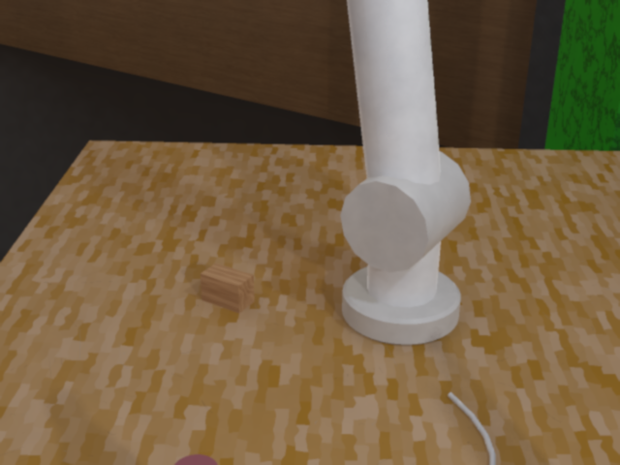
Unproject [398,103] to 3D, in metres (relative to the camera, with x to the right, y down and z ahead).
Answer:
(0.091, -0.133, 0.890)

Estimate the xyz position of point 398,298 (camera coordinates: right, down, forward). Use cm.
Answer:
(10.1, 7.6, 98.4)

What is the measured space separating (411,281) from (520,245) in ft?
0.963

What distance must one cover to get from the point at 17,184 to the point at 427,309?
2464 millimetres

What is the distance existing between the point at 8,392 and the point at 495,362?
1.713 feet

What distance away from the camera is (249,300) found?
1.051 m

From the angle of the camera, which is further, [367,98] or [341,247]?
[341,247]

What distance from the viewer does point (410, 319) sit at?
0.966 m

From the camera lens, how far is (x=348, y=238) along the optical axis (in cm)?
96.4

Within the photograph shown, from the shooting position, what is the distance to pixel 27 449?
2.693ft

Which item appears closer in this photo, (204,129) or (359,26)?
(359,26)

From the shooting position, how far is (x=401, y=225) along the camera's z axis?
36.16 inches

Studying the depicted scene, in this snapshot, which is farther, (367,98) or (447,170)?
(447,170)

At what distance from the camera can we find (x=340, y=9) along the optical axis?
3.539m

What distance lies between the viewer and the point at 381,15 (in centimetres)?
85.7

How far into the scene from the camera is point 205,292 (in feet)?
3.460

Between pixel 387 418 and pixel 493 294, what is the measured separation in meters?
0.287
